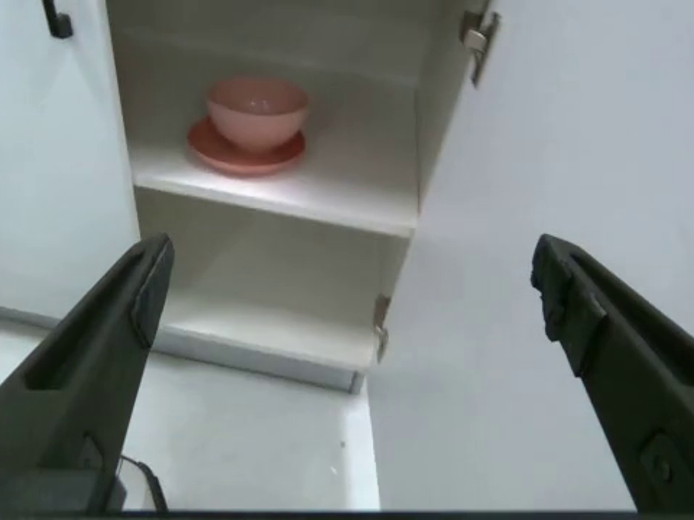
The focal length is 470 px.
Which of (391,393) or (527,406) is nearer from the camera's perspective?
(527,406)

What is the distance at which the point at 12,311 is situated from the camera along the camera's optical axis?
824 millimetres

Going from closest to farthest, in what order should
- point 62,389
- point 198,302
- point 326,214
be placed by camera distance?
point 62,389 < point 326,214 < point 198,302

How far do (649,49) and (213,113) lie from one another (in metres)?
0.500

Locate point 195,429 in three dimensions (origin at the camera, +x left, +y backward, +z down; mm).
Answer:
(243, -741, 273)

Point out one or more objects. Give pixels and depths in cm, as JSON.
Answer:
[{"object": "metal hinge", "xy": [482, 26], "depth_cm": 42.4}]

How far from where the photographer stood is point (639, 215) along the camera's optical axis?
223 millimetres

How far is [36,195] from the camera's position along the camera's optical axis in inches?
23.11

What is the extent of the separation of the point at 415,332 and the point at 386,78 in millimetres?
565

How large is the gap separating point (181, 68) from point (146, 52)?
0.086 metres

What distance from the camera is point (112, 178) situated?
0.554 metres

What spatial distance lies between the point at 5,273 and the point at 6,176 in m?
0.197

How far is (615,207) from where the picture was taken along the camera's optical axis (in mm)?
239

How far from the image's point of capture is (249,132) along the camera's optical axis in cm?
60.0

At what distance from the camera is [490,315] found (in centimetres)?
36.0

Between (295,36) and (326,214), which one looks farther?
(295,36)

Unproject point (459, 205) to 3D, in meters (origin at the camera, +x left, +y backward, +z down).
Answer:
(-0.104, -0.443, -0.050)

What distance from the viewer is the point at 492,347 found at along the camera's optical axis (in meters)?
0.353
